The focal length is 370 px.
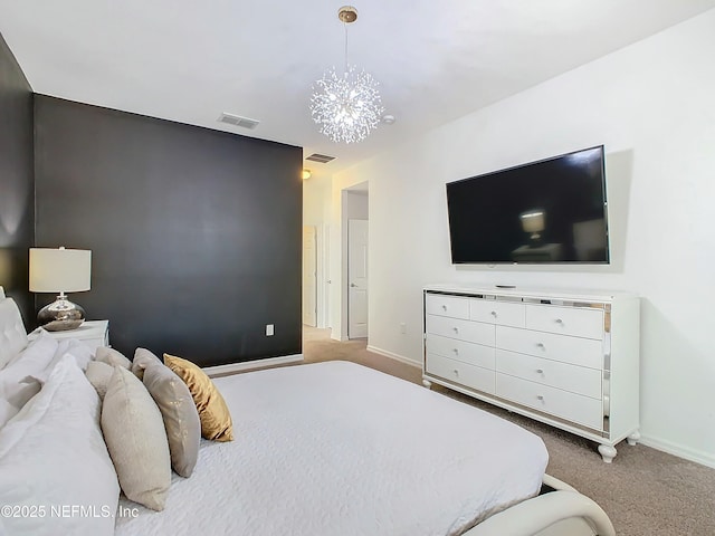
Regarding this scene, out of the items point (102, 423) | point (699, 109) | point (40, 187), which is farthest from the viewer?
point (40, 187)

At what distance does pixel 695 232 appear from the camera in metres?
2.37

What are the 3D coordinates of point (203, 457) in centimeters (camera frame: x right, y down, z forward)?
(-54, 67, 131)

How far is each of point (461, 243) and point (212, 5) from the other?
108 inches

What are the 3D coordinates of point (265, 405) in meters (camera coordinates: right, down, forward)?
(-0.44, 0.66, 1.78)

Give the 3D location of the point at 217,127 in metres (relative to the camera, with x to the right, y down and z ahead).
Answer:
(-1.57, -1.57, 4.15)

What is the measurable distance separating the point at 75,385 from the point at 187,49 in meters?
2.48

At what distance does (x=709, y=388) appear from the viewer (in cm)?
230

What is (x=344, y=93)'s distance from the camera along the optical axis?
2543mm

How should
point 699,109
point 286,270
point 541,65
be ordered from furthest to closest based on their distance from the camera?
point 286,270
point 541,65
point 699,109

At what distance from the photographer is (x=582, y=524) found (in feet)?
4.39

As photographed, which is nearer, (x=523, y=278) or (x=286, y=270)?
(x=523, y=278)

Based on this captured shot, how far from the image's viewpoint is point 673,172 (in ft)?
8.07

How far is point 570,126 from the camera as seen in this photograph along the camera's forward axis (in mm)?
3004

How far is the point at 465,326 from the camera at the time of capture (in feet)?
10.7

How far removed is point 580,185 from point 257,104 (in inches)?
113

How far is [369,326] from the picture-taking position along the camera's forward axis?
5.38m

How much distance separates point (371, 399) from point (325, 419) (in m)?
0.31

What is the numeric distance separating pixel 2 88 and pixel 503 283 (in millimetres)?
4155

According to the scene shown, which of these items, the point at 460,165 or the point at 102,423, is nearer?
the point at 102,423

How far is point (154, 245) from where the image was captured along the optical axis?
3.89 meters

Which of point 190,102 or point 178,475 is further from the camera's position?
point 190,102

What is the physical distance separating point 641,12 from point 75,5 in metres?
3.44
